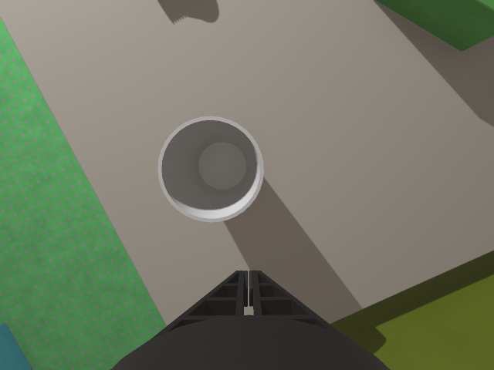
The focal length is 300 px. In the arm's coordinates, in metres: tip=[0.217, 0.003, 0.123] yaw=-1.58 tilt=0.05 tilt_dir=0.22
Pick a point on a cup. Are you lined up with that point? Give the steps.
Cup: pixel (211, 169)
Going straight down, the gripper lands at: (249, 206)
Gap right in the image: about -0.042 m
Gap up in the image: about 0.044 m
Image right, in the arm's axes = (cos(yaw), sin(yaw)) = (cos(-1.58), sin(-1.58)) = (-0.009, -1.000)
Image up, in the arm's axes = (-sin(yaw), cos(yaw)) = (1.000, -0.009)
Move = gap right * image right + gap up * image up = -0.042 * (-0.009, -1.000) + 0.044 * (1.000, -0.009) = (0.044, 0.042) m
Goal = tip + move = (0.217, 0.003) + (0.044, 0.042) = (0.261, 0.045) m
Length of the move = sqrt(0.044^2 + 0.042^2) = 0.061 m
Lined up (within 0.02 m)? 0.061 >= 0.02, so no
